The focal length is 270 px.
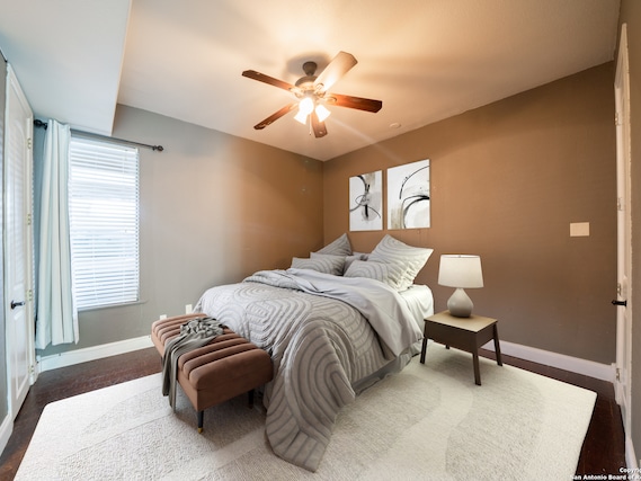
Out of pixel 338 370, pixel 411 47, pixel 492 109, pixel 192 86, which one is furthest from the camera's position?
pixel 492 109

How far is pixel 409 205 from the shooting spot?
3.69m

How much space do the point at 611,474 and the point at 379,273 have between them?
1883mm

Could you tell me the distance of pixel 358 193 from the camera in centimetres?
429

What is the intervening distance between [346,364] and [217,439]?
904mm

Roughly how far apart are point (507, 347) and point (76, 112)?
4.77 metres

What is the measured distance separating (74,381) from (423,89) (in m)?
4.21

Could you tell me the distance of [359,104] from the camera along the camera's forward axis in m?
2.25

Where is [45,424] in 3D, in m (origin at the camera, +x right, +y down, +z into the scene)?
(-1.82, 1.21, 1.67)

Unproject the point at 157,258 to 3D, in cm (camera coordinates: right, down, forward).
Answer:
(-193, 21, 306)

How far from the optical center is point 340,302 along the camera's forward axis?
2.21 meters

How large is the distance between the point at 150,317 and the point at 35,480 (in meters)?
1.82

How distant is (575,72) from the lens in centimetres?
254

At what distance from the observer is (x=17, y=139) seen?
1.89m

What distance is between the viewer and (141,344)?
2.92 m

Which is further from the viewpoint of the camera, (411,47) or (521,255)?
(521,255)

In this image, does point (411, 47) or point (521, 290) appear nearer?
point (411, 47)

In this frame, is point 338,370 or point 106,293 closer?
point 338,370

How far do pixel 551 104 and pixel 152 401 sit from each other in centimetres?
431

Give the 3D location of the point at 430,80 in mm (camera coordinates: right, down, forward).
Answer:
(1029, -1507, 2594)

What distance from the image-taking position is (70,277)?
7.96 feet

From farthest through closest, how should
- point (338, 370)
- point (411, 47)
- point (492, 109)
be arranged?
point (492, 109), point (411, 47), point (338, 370)

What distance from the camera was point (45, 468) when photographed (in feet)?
4.43
